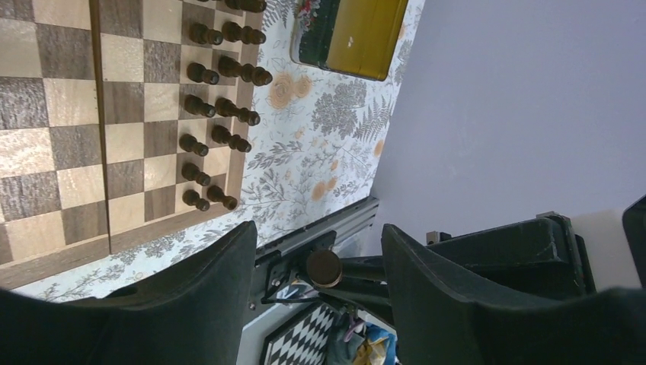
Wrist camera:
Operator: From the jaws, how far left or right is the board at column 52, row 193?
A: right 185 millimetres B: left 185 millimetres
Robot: B
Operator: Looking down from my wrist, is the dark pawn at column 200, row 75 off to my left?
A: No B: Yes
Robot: B
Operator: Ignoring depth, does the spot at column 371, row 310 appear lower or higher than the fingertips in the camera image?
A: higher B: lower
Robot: B
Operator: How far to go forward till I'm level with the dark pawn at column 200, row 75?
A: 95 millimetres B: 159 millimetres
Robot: B
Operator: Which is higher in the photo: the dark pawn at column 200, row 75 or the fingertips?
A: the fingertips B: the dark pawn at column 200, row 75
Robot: B
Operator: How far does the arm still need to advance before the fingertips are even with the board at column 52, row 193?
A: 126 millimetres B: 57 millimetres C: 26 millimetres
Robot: B
